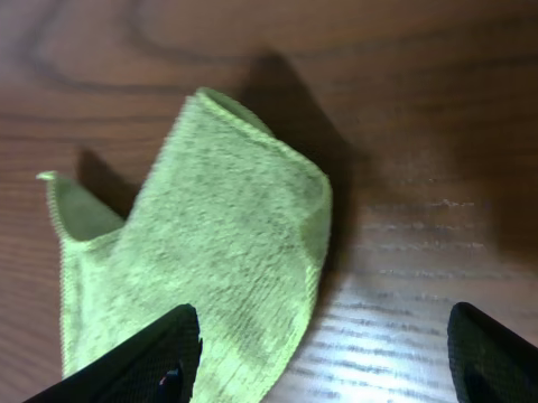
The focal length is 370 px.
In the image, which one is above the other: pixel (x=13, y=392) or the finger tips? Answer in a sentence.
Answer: In the image, the finger tips are above pixel (x=13, y=392).
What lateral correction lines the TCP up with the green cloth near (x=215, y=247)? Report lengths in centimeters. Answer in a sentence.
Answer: Measured sideways from the fingers, the position of the green cloth near (x=215, y=247) is 3.8 centimeters to the left.
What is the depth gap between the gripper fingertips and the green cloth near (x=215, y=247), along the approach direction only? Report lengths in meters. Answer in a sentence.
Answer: Ignoring sideways offset, the green cloth near (x=215, y=247) is ahead of the fingertips along the tool axis by 0.044 meters.
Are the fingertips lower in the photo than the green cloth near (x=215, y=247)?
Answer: Yes.
